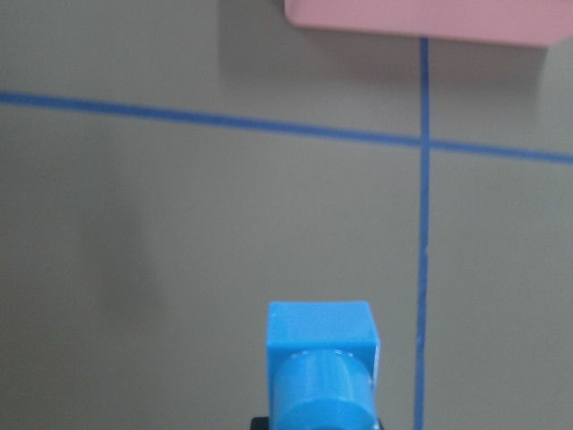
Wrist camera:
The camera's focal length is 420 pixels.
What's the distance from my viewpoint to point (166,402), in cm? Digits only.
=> 34.3
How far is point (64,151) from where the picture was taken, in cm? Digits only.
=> 35.0
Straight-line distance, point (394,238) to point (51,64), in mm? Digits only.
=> 344
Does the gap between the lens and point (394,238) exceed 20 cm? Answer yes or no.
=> yes
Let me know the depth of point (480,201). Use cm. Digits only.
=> 42.6
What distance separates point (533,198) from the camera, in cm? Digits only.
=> 44.0
